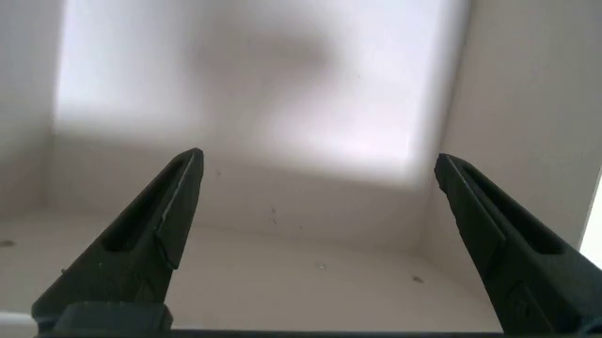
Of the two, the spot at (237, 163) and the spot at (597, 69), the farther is the spot at (237, 163).
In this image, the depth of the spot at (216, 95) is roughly 22.9 cm.
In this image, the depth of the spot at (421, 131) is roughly 24.8 cm.
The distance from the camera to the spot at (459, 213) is 10.7 cm.
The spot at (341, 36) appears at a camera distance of 22.9 cm.
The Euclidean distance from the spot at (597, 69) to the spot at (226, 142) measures 21.9 cm.
